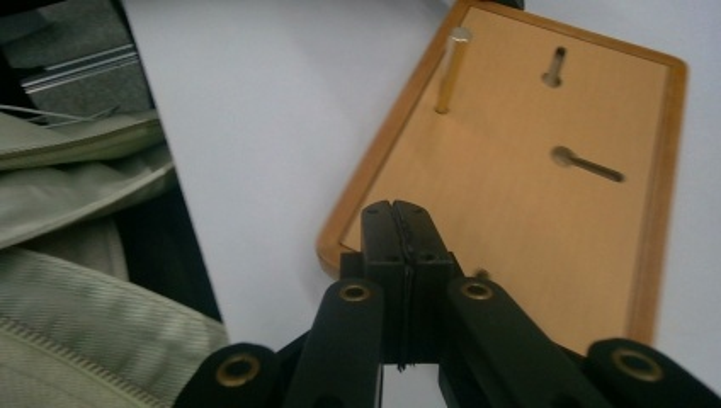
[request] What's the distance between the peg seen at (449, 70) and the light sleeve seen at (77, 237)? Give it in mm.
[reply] 204 millimeters
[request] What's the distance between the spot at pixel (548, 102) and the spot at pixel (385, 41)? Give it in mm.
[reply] 99 millimeters
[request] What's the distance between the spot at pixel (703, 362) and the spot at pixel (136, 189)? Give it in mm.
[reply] 268 millimeters
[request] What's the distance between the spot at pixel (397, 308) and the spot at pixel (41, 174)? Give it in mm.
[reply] 201 millimeters
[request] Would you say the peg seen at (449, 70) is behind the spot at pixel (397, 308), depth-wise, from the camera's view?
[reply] yes
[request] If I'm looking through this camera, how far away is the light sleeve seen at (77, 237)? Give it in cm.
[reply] 18.7 centimeters
